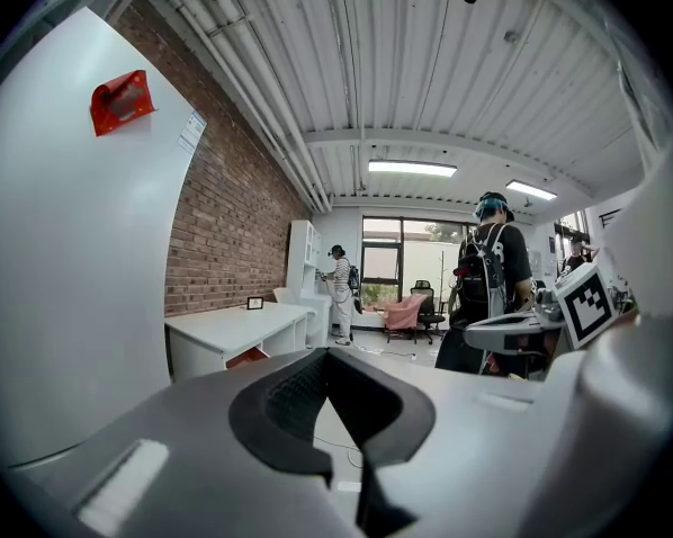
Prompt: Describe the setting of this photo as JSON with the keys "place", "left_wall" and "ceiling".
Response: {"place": "indoor room like a workshop or office", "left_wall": "brick", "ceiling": "white corrugated panels with exposed pipes"}

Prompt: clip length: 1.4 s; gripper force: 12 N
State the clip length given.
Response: 1.4 s

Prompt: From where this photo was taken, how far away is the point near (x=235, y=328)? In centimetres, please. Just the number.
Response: 84

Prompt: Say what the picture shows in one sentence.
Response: A wide-angle view past a gripper shows a room with a brick wall, white furniture, large windows and several people, including some wearing backpacks and headgear.

